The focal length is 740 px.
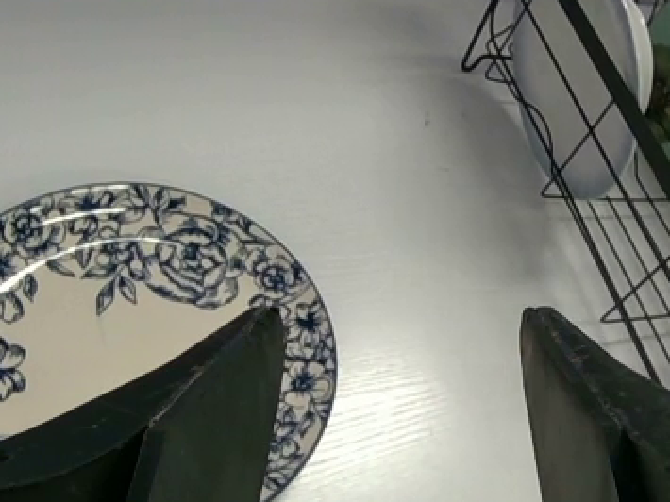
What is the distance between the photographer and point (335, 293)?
48.7 centimetres

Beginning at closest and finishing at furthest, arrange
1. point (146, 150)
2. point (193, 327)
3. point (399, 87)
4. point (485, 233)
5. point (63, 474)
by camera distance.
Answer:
point (63, 474) → point (193, 327) → point (146, 150) → point (485, 233) → point (399, 87)

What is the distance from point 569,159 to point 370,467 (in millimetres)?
294

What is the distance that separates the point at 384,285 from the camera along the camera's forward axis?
0.503 meters

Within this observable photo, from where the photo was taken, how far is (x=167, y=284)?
0.445 metres

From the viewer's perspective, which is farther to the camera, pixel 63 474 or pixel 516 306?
pixel 516 306

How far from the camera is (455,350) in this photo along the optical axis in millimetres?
493

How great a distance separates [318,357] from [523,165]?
0.291 metres

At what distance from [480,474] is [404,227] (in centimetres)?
18.5

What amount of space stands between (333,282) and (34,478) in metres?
0.424

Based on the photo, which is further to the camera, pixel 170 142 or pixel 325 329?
pixel 170 142

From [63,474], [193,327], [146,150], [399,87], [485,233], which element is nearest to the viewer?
[63,474]

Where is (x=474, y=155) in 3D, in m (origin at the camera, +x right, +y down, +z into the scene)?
(0.118, -0.080, 0.614)

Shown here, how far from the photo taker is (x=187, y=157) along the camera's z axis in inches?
20.17

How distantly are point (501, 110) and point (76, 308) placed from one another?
41.2 centimetres

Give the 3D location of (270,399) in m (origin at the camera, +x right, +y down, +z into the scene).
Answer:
(-0.012, 0.028, 0.142)

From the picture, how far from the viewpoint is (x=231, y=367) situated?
11.5 centimetres

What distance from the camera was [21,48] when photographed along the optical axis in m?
0.520

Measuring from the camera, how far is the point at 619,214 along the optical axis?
0.637m

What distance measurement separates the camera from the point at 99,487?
0.072 meters

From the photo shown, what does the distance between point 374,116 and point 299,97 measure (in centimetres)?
6.3

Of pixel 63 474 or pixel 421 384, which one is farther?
pixel 421 384

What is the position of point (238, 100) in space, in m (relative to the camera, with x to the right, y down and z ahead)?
(-0.070, -0.111, 0.557)
